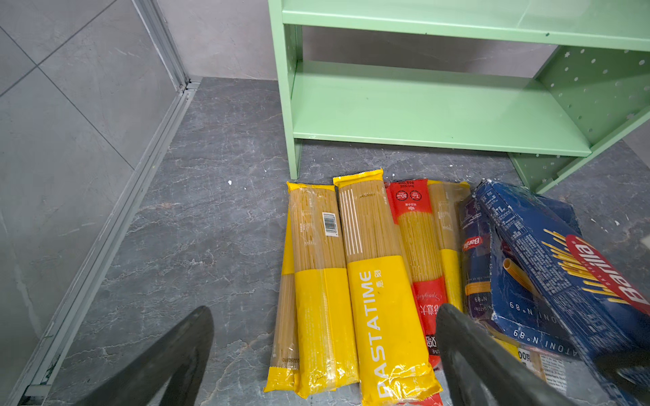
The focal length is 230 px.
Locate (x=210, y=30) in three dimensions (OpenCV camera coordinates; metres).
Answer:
(-0.279, -0.377, 0.556)

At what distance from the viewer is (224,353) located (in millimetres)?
305

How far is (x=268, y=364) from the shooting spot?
0.301m

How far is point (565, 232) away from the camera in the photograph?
0.284 metres

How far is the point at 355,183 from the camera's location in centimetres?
40.3

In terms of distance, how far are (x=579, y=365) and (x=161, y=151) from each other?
31.06 inches

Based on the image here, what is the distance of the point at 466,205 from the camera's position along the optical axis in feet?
1.255

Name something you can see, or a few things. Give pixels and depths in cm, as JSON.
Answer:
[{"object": "Barilla pack", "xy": [562, 267], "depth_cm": 24.7}]

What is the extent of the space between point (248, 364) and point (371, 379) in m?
0.160

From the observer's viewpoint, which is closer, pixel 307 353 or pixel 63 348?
pixel 307 353

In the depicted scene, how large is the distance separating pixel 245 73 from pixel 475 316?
70.8 cm

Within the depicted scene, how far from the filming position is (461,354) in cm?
8.0

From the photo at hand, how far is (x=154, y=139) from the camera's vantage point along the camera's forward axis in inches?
21.21

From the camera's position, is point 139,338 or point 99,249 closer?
point 139,338

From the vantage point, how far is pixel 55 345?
0.305 meters

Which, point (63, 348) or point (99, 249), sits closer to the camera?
point (63, 348)

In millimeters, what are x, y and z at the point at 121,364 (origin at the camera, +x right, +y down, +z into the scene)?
(-263, 206, 294)

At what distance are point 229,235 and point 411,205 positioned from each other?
32.2cm
